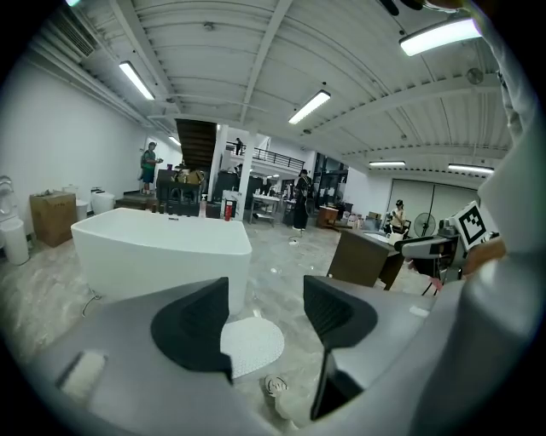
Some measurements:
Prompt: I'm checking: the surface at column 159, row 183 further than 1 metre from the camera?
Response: yes

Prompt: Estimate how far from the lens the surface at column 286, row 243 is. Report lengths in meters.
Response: roughly 2.60 metres

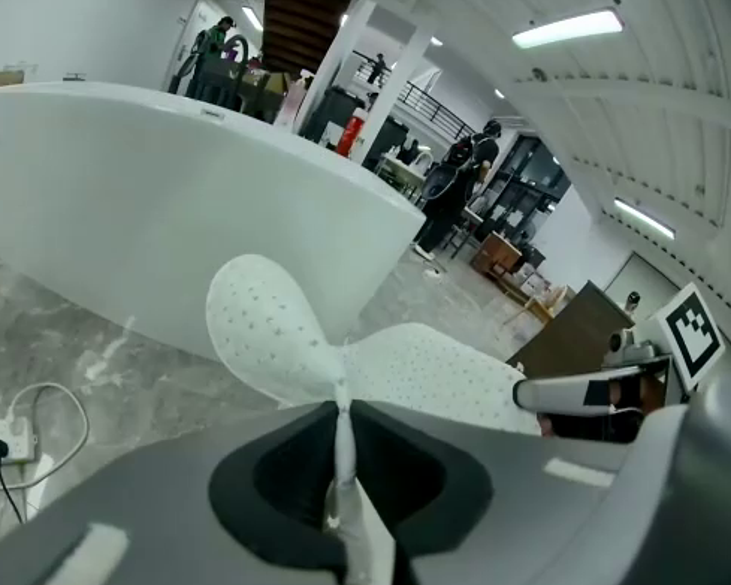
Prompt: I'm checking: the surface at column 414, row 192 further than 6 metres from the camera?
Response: no

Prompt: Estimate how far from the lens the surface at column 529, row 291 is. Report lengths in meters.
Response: roughly 4.61 metres

